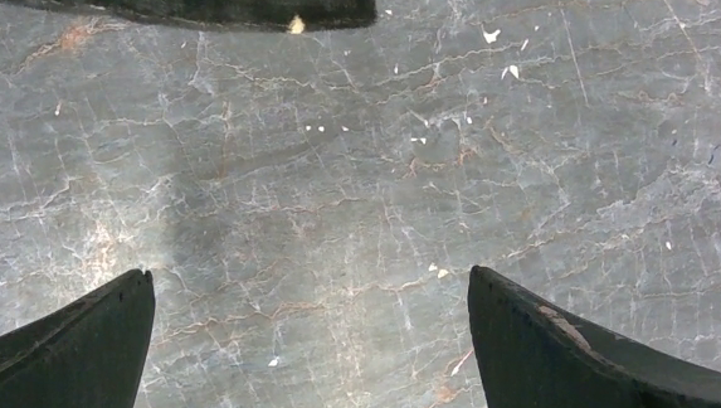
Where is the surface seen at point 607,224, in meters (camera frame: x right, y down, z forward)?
(0.156, 0.013, 0.359)

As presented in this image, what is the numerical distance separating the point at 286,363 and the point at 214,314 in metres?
0.05

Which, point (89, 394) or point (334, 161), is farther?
point (334, 161)

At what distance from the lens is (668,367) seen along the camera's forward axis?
3.34 inches

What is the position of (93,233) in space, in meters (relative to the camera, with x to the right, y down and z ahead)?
(-0.137, 0.015, 0.268)

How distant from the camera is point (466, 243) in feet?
1.08

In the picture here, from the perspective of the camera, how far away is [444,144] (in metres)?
0.32

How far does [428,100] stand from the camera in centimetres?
32.0

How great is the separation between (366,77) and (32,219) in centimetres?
19.2

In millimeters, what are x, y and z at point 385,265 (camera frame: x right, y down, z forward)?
(14, 35, 316)

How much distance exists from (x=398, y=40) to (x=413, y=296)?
5.80 inches

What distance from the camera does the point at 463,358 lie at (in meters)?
0.33

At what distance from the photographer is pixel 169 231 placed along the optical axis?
0.916 feet

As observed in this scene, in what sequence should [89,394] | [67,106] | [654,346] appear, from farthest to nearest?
[654,346]
[67,106]
[89,394]

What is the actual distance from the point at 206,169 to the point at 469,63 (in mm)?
165

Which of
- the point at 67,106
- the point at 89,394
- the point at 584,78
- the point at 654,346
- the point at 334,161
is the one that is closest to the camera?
the point at 89,394

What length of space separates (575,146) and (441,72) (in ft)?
0.33

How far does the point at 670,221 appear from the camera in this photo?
37.3 centimetres

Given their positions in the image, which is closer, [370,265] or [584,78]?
[370,265]

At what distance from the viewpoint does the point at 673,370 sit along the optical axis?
8.3cm

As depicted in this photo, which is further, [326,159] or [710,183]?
[710,183]

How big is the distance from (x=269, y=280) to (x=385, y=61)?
139 millimetres

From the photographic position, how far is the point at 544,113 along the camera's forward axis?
13.49 inches
